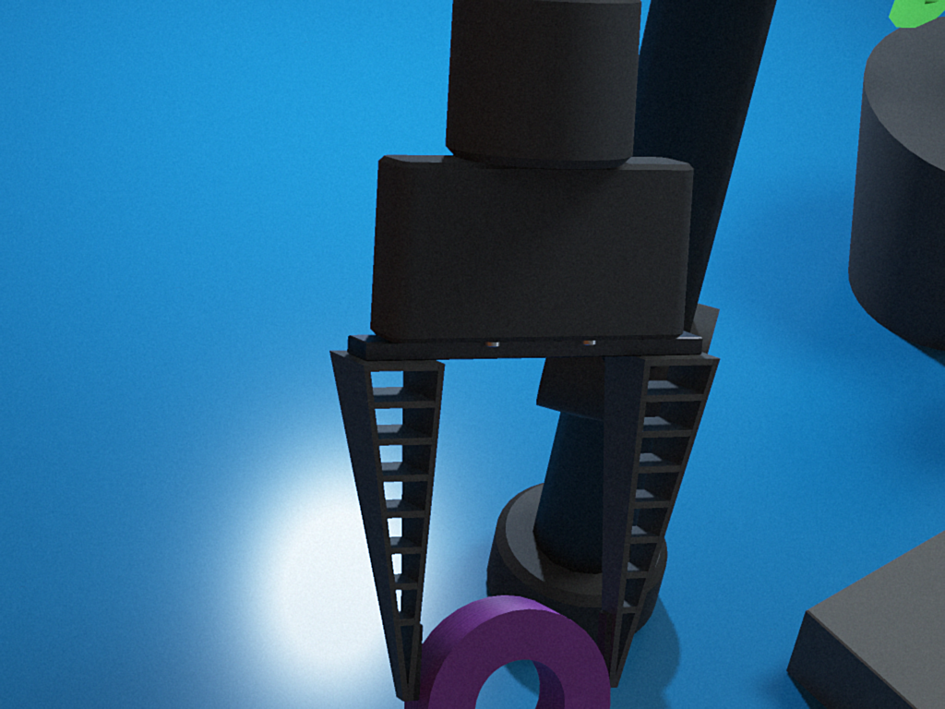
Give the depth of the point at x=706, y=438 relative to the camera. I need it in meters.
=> 1.61 metres
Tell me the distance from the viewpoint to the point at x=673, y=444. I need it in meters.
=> 1.07 metres
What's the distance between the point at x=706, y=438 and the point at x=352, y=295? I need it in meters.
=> 0.19 metres
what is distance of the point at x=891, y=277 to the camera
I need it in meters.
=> 1.66 metres
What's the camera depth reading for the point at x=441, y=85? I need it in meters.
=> 1.78 metres
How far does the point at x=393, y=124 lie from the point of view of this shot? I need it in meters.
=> 1.75 metres
